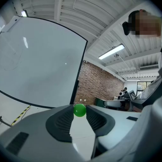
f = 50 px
Input: The small green ball magnet @ (80, 110) or the point at (96, 102): which one is nearer the camera?
Output: the small green ball magnet @ (80, 110)
Input: The point at (84, 89) or the point at (106, 82): which one is nearer the camera?
Output: the point at (84, 89)
Input: The point at (40, 56) or the point at (112, 93): which one is nearer the camera?
Output: the point at (40, 56)
Input: The point at (48, 99) or the point at (114, 51): which one is nearer the camera?
Output: the point at (48, 99)
Input: For the log: distance between the point at (96, 102) and the point at (84, 89)?
Output: about 4.4 ft
Input: Report the point-to-point distance between the point at (106, 82) and the small green ball magnet @ (80, 110).
Output: about 13.7 ft
